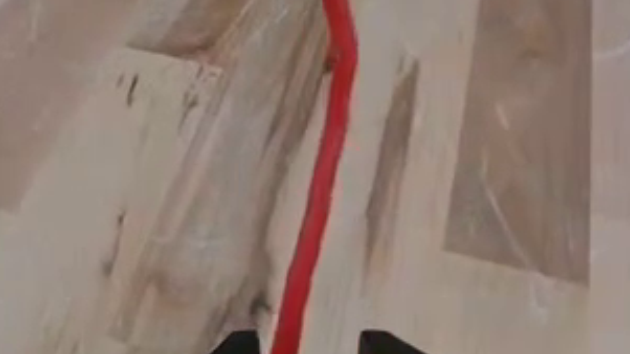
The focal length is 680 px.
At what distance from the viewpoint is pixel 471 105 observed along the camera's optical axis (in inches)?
9.97

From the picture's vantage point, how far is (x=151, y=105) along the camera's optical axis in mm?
238

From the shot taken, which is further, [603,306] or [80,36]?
[80,36]

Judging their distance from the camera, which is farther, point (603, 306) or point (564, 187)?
point (564, 187)

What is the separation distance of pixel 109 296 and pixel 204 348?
0.106ft

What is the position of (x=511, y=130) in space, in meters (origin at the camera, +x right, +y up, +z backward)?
(0.067, 0.015, -0.248)

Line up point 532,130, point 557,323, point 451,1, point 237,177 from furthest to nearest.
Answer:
point 451,1, point 532,130, point 237,177, point 557,323

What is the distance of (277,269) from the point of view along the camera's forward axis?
202 millimetres

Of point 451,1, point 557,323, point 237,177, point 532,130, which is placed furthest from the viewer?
point 451,1

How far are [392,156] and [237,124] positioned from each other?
2.11 inches

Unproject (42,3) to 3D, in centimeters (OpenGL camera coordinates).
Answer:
(-10.9, 6.9, -26.6)

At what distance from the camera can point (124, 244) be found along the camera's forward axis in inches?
7.92

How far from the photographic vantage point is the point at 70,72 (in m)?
0.244

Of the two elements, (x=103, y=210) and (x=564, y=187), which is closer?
(x=103, y=210)

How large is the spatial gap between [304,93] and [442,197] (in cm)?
6.3

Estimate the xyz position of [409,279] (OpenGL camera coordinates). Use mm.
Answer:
(27, -31, -205)

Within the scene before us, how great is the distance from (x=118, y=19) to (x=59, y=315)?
12.8cm

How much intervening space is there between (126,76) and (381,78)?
0.093 m

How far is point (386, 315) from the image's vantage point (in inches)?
7.74

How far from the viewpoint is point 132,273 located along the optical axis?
0.640 feet

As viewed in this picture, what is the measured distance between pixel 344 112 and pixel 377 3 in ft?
0.206

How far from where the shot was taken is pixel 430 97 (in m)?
0.254

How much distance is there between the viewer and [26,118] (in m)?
0.228
